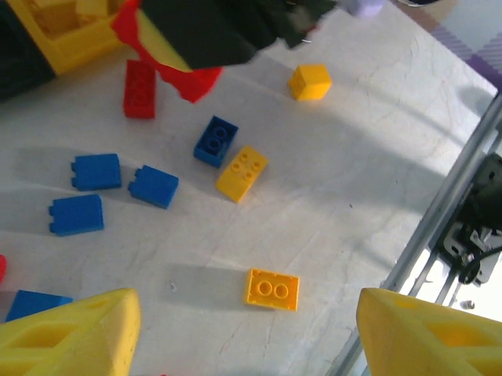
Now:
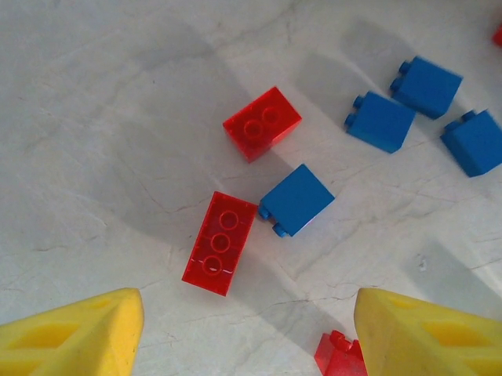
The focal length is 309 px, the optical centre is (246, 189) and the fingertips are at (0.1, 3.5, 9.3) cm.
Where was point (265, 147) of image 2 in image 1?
out of view
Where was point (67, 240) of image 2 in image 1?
out of view
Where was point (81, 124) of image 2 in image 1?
out of view
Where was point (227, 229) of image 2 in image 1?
out of view
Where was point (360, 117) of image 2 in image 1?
[58, 222]
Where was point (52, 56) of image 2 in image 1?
out of view
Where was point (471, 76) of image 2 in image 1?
[129, 145]
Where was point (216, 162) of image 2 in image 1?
out of view
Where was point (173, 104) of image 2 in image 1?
out of view
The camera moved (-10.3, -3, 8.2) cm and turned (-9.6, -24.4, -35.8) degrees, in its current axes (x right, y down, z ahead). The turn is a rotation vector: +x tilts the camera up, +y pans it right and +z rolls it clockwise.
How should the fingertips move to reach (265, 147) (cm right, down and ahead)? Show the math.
Match in image 1: out of view, so can't triangulate
Depth ≈ 21.9 cm
Right of the camera = (x - centre x) * depth / focal length = (265 - 246) * 21.9 / 309 = 1.3 cm
Down from the camera = (y - centre y) * depth / focal length = (147 - 189) * 21.9 / 309 = -3.0 cm
Offset = (right, down, depth) - fingertips = (1.3, -3.0, 21.9) - (0.1, 3.5, 9.3) = (1.2, -6.5, 12.6) cm
Between the fingers? no
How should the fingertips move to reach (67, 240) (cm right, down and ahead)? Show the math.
Match in image 1: out of view, so can't triangulate
Depth ≈ 23.1 cm
Right of the camera ≈ -13.6 cm
Down from the camera ≈ 3.9 cm
Offset = (right, down, depth) - fingertips = (-13.6, 3.9, 23.1) - (0.1, 3.5, 9.3) = (-13.7, 0.4, 13.8) cm
Between the fingers? no
